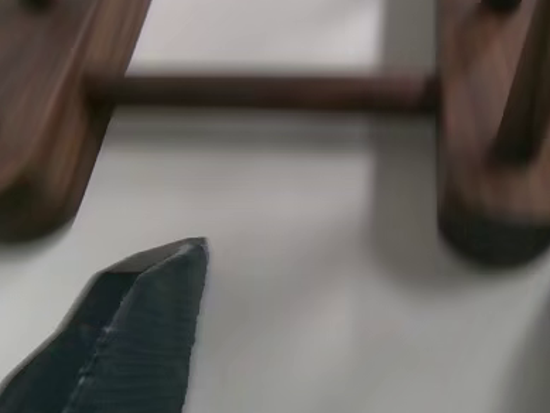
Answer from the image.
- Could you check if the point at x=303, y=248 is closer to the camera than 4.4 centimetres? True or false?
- false
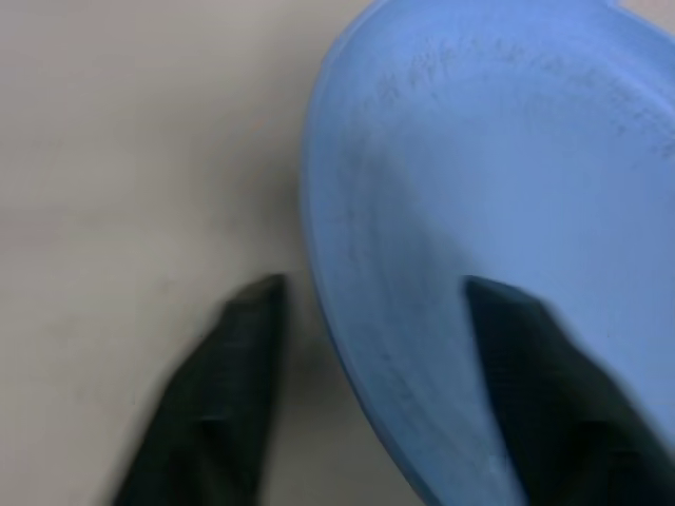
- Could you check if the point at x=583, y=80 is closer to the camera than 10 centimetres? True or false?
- false
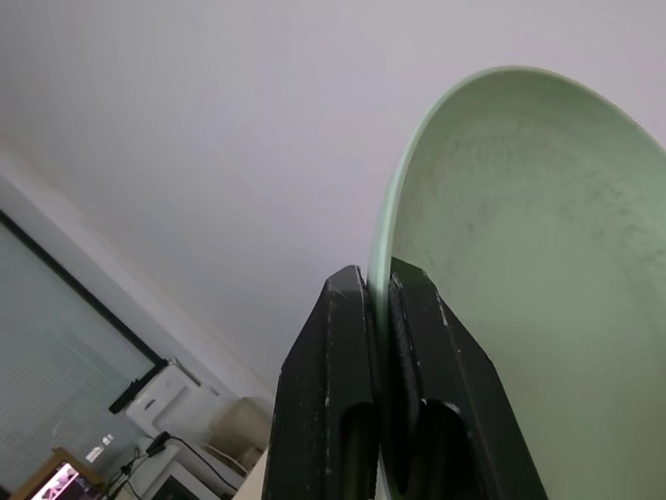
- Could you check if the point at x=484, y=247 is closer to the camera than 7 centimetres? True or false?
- false
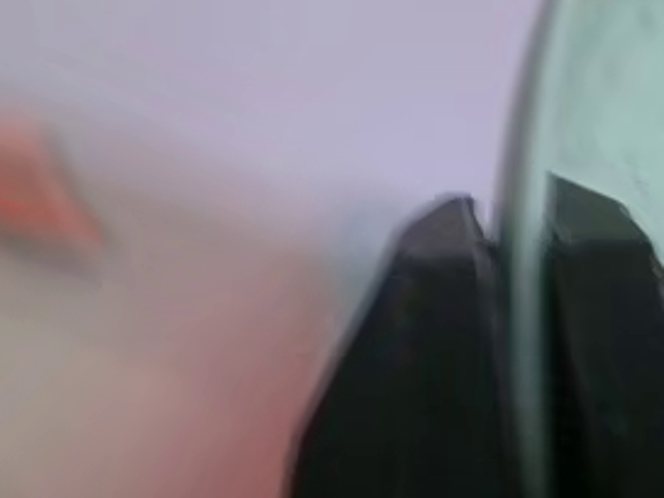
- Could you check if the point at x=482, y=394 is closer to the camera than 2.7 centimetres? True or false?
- false
